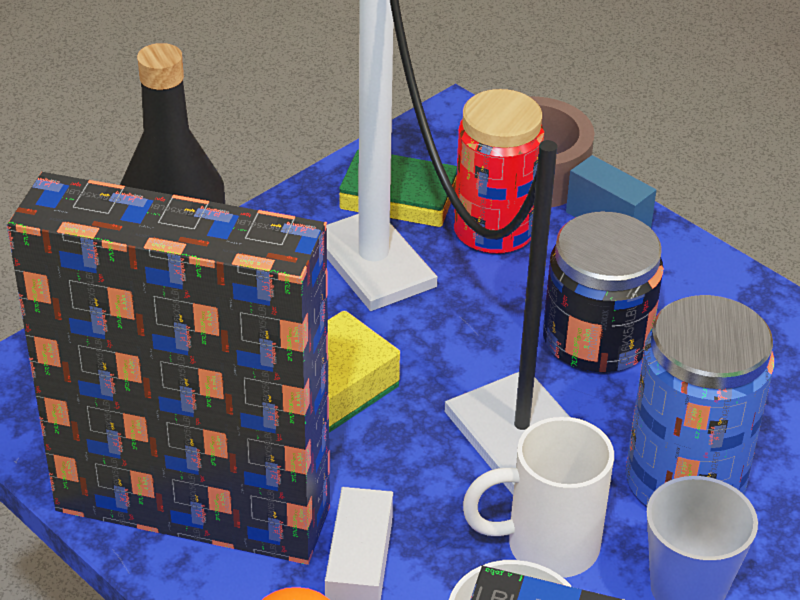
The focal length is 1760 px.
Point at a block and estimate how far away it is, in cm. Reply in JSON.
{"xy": [608, 192], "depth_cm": 149.4}
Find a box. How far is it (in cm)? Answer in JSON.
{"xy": [178, 362], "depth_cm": 114.0}
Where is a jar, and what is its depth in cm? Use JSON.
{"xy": [602, 291], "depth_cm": 133.8}
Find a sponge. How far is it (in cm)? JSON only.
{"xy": [407, 190], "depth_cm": 152.5}
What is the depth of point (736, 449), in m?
1.233
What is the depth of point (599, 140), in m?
2.677
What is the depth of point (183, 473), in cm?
121.3
